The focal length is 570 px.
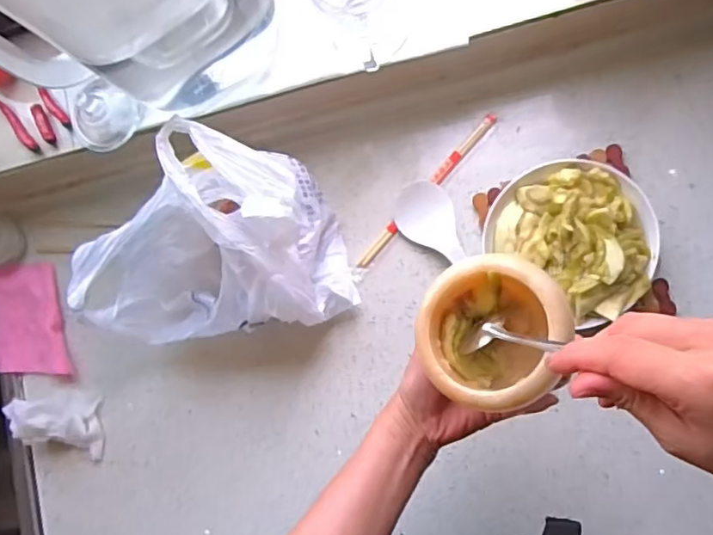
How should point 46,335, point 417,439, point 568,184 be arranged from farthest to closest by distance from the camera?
point 46,335 > point 568,184 > point 417,439

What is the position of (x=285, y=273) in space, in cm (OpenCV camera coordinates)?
(-6.8, 0.8, 57.1)

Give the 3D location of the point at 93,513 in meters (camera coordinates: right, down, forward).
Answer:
(-0.330, 0.312, 0.721)

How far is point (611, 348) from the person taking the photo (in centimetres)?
25.8

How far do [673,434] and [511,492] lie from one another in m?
0.388

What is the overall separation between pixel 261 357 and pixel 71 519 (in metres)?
0.323

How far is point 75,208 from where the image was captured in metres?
0.858

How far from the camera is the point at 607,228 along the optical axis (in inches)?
22.05

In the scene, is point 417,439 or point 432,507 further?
point 432,507

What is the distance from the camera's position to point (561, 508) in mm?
583

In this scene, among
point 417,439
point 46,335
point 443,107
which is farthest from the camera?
point 46,335

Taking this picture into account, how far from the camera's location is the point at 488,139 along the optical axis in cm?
66.9

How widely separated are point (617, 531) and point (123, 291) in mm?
609

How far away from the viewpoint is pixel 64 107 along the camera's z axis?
0.704 metres

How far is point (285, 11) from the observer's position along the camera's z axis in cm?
63.5

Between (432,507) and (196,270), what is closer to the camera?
(432,507)

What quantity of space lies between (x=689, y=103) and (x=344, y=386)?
19.54 inches

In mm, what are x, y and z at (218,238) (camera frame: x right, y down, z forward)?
(-127, -25, 556)

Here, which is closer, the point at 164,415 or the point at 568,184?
the point at 568,184

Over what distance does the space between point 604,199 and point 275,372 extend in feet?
1.369

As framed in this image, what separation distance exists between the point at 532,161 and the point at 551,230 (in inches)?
3.90

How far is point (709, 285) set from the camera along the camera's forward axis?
0.581m

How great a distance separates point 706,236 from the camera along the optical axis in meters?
0.589
